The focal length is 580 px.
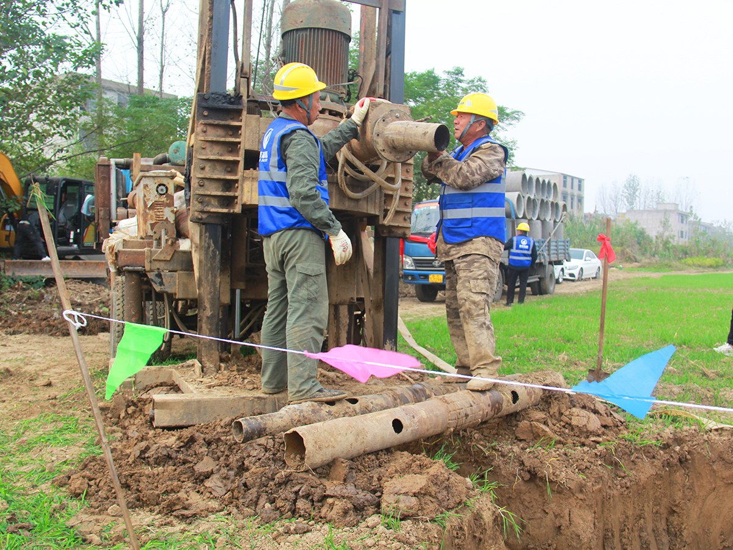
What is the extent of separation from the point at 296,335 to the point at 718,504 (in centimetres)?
311

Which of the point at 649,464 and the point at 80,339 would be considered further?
the point at 80,339

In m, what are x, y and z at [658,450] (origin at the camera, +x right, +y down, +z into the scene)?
(1.97, 1.19, 3.95)

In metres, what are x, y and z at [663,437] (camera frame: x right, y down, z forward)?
(2.06, 1.13, 4.05)

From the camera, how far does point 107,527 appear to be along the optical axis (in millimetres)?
2602

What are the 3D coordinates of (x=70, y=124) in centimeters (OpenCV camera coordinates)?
(-535, -271, 1055)

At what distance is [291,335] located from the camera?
367 cm

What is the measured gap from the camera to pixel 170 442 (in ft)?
11.4

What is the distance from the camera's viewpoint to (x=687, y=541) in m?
3.91

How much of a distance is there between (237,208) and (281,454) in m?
2.01

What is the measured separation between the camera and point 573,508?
3.57 meters

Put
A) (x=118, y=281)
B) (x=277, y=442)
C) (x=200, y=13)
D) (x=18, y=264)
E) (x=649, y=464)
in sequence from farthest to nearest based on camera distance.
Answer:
(x=18, y=264)
(x=118, y=281)
(x=200, y=13)
(x=649, y=464)
(x=277, y=442)

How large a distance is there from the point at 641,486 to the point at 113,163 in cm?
764

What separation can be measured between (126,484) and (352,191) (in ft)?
8.43

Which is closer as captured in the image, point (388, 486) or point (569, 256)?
point (388, 486)

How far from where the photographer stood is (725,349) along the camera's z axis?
6742 millimetres

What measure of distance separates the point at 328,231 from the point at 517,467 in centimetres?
191

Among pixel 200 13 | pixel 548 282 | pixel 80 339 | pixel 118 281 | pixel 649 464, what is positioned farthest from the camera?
pixel 548 282

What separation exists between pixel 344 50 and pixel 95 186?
15.8 feet

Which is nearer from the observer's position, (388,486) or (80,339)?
(388,486)

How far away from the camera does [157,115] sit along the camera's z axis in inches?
671

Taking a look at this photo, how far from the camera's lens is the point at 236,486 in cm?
294

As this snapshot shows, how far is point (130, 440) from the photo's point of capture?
3.57 metres
